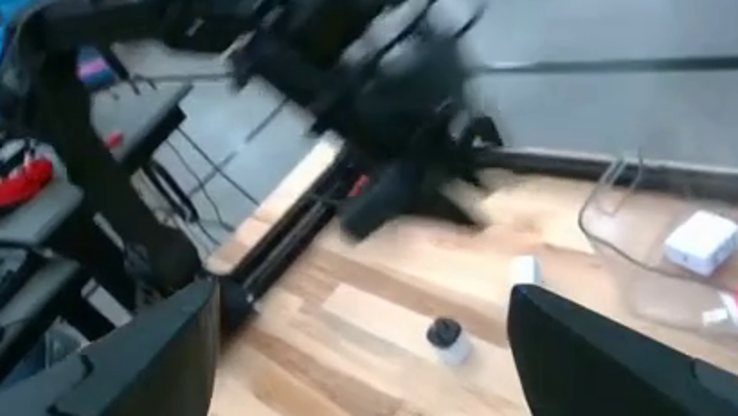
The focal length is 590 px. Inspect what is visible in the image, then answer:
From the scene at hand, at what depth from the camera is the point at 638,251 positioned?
59.4 centimetres

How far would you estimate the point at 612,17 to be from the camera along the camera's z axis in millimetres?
2655

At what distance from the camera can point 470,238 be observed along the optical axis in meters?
0.710

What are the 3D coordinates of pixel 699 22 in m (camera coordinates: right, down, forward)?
(1.243, -0.704, 2.345)

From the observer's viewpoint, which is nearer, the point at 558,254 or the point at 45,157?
the point at 558,254

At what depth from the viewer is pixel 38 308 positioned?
971mm

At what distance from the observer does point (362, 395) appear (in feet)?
1.995

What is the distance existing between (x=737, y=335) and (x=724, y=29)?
2.146 metres

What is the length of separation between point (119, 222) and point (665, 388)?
631mm

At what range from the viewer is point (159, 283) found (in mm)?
672

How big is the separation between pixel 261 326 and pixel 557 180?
16.07 inches

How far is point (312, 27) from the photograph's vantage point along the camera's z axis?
36.8cm

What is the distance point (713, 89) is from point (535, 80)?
69.4 cm

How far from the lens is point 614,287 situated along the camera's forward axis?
575 millimetres

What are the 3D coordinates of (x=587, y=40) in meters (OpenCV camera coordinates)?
(0.924, -0.716, 2.601)

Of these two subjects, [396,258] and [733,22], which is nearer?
[396,258]

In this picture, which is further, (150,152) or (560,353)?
(150,152)

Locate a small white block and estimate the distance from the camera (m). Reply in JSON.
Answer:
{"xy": [522, 271], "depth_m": 0.593}
